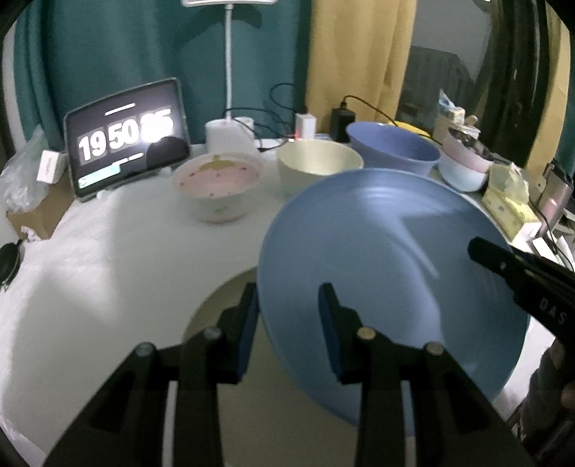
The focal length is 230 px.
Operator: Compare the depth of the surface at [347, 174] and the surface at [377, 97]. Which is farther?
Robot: surface at [377, 97]
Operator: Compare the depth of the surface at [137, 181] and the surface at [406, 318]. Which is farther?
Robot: surface at [137, 181]
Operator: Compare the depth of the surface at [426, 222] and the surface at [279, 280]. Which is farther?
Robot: surface at [426, 222]
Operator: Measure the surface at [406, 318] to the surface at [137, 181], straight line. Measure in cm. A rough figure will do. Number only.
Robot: 44
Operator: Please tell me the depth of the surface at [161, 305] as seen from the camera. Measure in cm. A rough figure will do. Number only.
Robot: 20
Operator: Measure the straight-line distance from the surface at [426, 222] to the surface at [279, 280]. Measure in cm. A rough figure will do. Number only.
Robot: 14
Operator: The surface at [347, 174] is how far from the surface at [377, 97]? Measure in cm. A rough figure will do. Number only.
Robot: 38
